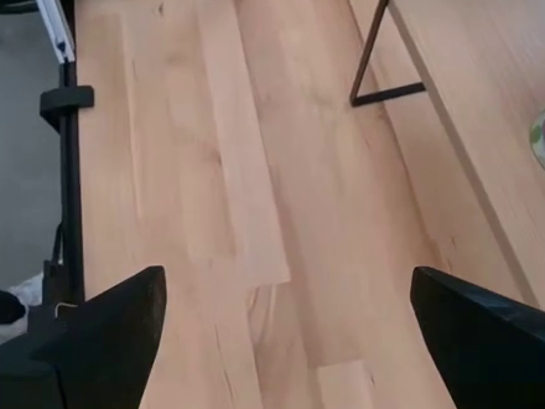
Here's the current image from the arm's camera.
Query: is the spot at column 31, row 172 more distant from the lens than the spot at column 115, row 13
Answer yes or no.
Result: yes
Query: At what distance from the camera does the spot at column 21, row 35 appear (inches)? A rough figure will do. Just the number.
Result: 62
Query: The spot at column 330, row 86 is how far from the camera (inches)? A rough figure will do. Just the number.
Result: 18
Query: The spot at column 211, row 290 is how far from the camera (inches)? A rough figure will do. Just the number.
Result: 15
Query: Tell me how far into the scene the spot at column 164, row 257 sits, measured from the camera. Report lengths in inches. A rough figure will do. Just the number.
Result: 15
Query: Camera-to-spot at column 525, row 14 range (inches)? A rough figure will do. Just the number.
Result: 12
